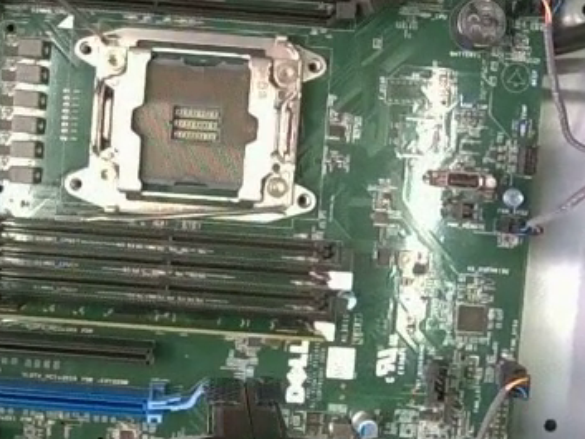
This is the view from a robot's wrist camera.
**So how far away from us is the motherboard at (413, 105) in this picture? Tell me briefly.**
I'd say 27.7 centimetres.

**Quick one: depth of the bare processor socket at (189, 121)? Tell me briefly.**
26.3 centimetres from the camera.

**I need to know if the surface at (560, 184) is closer than 73 centimetres to the camera. (yes/no)**
yes

**Tell me the distance between the camera and the surface at (176, 163). Tell me briefly.**
The surface at (176, 163) sits about 26.3 centimetres away.

